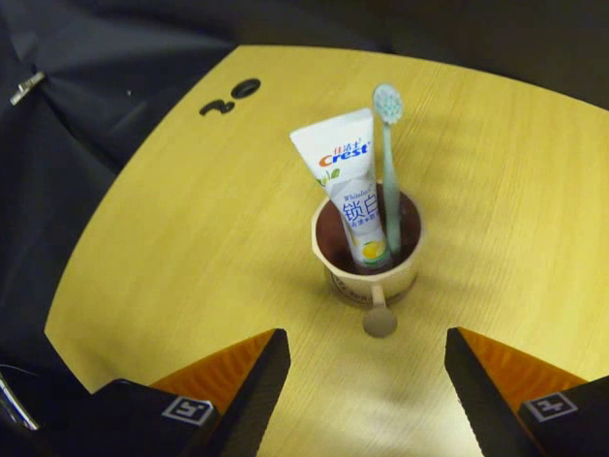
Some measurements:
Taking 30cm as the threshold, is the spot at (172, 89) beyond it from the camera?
yep
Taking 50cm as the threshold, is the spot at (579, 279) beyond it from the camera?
nope
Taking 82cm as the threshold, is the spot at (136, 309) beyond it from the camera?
nope
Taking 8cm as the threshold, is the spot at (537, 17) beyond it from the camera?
yep
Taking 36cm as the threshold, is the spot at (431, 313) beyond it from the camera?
nope
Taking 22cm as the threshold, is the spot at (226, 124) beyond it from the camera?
yep
